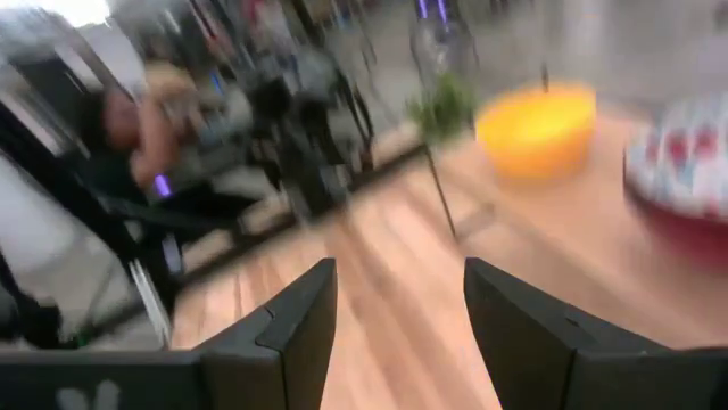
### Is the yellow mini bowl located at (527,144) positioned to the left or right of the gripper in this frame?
right

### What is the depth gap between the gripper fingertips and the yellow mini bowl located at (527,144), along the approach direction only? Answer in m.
0.260

